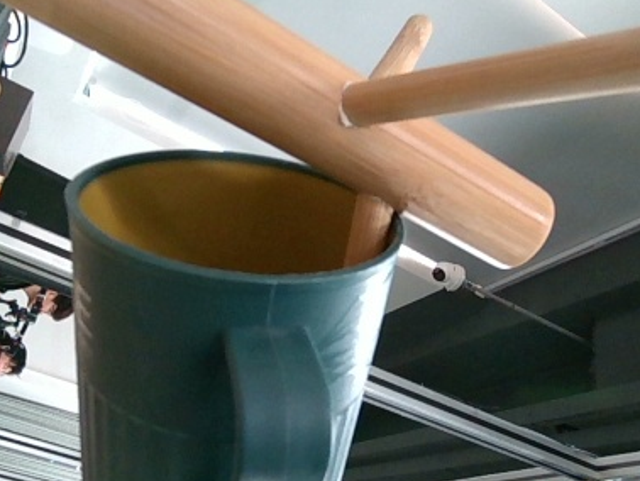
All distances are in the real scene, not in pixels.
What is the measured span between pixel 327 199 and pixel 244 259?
0.093 feet

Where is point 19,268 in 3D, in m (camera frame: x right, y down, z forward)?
(-0.346, 0.033, 0.756)

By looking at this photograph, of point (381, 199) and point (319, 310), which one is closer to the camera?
point (319, 310)

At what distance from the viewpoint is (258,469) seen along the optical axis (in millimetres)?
110

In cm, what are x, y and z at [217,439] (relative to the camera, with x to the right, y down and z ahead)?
(-2.0, 3.9, 12.7)

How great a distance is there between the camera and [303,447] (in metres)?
0.112

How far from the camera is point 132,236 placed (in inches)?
6.39

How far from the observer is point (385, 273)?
13.6 cm

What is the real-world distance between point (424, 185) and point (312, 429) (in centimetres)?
7.1

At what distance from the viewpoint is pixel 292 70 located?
0.471 ft

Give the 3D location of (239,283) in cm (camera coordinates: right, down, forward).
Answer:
(-1.4, 0.8, 11.6)

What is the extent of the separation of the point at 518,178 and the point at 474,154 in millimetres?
17

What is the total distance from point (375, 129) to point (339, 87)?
0.012 meters

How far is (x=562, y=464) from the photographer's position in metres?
1.088

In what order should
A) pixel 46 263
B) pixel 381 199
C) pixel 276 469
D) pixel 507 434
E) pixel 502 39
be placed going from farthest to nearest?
pixel 502 39
pixel 507 434
pixel 46 263
pixel 381 199
pixel 276 469

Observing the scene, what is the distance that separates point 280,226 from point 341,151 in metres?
0.033

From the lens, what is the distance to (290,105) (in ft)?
0.475

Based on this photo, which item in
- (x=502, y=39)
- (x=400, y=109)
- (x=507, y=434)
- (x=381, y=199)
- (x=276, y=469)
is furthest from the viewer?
(x=502, y=39)

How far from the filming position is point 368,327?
0.453 feet

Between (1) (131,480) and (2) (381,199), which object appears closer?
(1) (131,480)

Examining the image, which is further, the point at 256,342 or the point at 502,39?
the point at 502,39

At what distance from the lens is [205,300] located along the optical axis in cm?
11.7

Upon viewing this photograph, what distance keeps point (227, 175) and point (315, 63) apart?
0.130 ft
